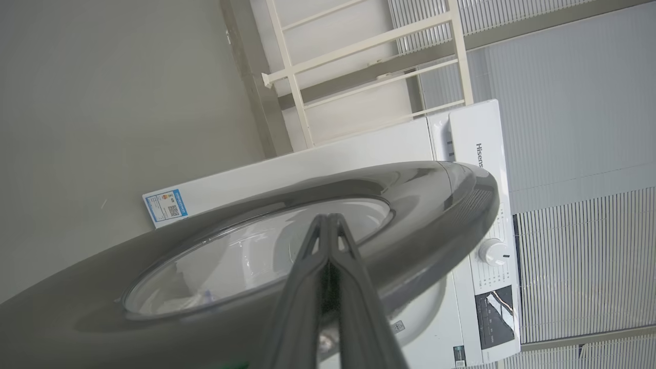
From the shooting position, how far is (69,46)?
520mm

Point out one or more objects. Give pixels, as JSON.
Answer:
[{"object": "blue sticker", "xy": [166, 205]}]

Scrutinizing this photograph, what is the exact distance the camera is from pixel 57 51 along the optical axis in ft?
1.62

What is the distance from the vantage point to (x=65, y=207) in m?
0.48

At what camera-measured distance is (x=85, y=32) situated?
0.56 meters

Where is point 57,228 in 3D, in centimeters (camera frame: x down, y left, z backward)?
(9.8, 53.3, -46.2)

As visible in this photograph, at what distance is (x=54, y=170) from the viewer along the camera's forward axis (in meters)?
0.47

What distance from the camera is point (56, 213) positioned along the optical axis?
1.524 feet

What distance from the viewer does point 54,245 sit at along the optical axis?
1.477ft

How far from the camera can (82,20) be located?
54.9 centimetres
